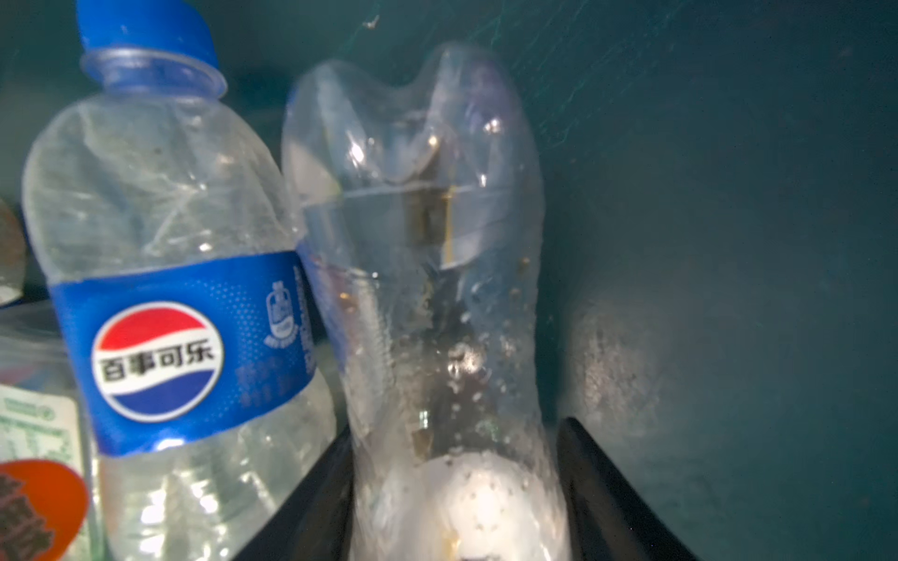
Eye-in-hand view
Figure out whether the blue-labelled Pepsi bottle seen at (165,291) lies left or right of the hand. left
